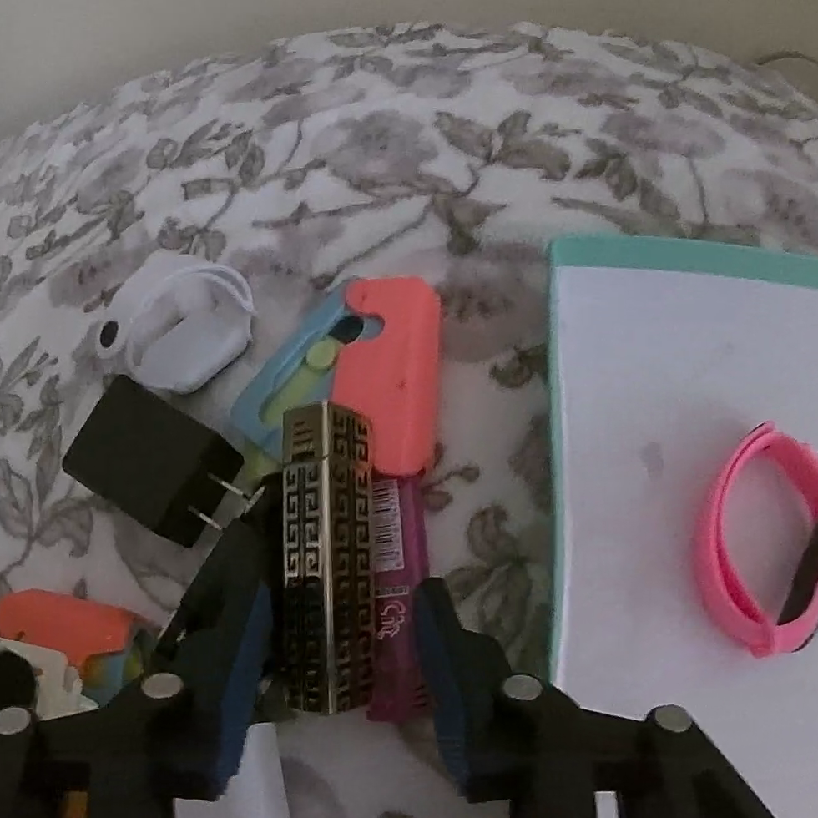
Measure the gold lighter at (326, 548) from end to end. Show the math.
True size: about 7.9 cm
Edge pixels: (324, 712), (329, 402)
Apparent size = sqrt((329 - 324)^2 + (712 - 402)^2) = 310 px
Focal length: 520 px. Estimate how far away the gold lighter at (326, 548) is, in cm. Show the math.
Distance = focal length * true size / apparent size = 520 * 7.9 / 310 = 13.3 cm
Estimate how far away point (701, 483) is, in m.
0.125
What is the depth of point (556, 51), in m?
0.235
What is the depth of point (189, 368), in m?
0.185
